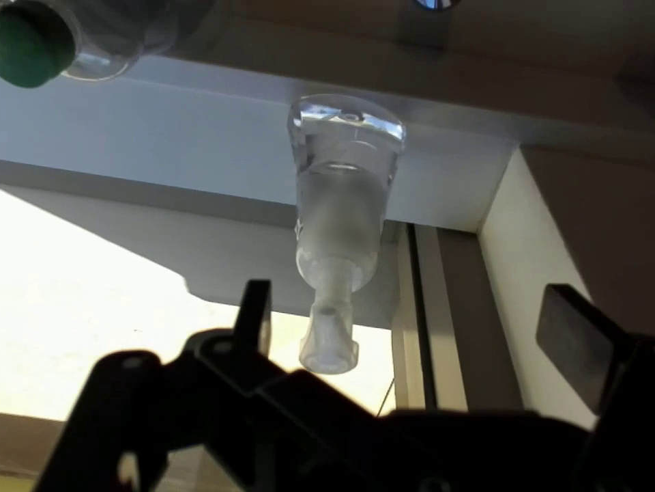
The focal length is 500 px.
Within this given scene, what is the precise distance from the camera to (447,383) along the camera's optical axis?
32.6 centimetres

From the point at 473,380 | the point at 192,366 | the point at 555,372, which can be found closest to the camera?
the point at 192,366

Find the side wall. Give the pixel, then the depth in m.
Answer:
[525,253], 0.317 m

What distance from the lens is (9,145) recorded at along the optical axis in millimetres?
374

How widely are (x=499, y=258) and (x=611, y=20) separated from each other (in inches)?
8.01

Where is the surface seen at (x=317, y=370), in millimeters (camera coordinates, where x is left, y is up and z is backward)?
(4, -54, -218)

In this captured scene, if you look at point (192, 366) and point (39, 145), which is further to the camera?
point (39, 145)

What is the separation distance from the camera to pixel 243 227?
1.966ft

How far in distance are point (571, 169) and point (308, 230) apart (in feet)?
0.628

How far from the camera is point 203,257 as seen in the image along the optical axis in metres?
0.637

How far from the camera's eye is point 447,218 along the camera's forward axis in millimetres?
398

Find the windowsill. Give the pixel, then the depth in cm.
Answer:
(196, 137), 35.9 cm

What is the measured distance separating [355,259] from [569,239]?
11.9 centimetres

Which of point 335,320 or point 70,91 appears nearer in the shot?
point 335,320

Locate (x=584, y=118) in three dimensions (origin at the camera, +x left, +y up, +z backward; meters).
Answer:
(-0.173, 0.086, -0.345)

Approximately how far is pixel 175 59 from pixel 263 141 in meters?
0.079

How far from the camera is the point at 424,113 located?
0.337 metres

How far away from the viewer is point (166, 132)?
0.358m

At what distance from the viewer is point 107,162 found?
37.9 centimetres
